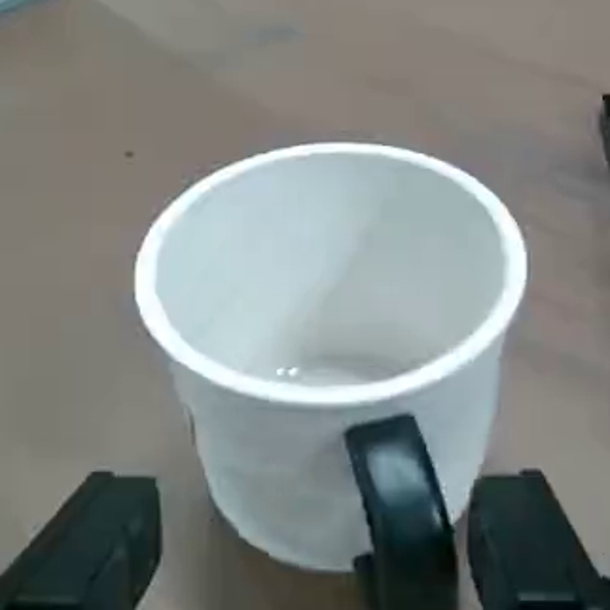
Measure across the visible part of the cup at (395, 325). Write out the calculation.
True size ≈ 8.4 cm
Endpoints: (186, 408), (528, 273)
Size in pixels = √((528 - 186)² + (408 - 273)²) = 368 px
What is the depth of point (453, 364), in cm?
15.1
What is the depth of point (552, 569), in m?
0.103
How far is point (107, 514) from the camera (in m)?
0.115
